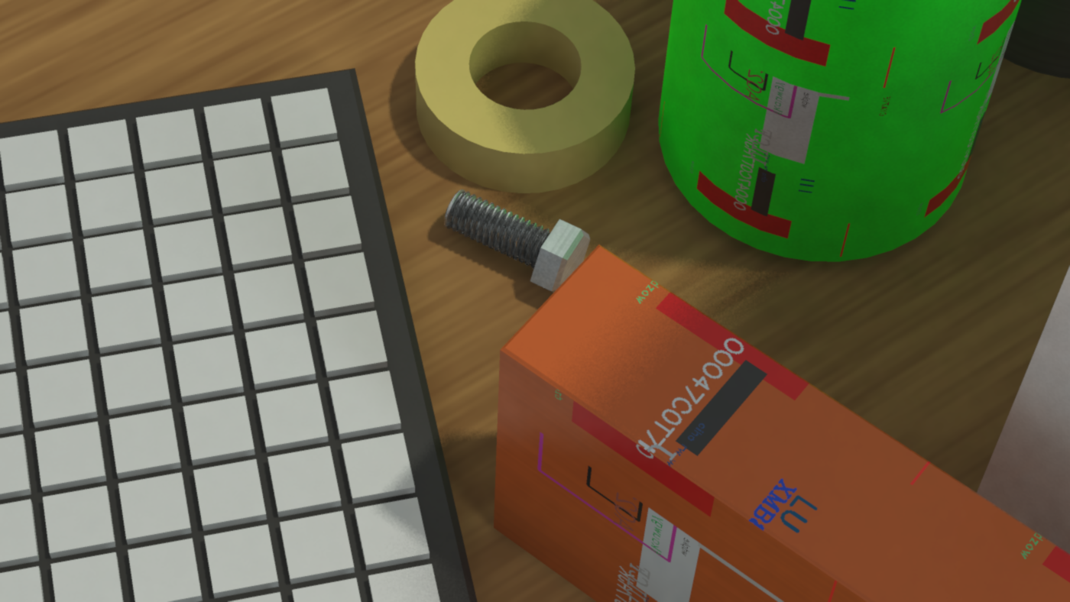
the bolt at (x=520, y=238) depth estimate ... 24.9 inches
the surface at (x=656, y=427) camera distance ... 20.2 inches
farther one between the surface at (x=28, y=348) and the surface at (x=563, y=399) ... The surface at (x=28, y=348)
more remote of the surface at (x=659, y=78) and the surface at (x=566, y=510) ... The surface at (x=659, y=78)
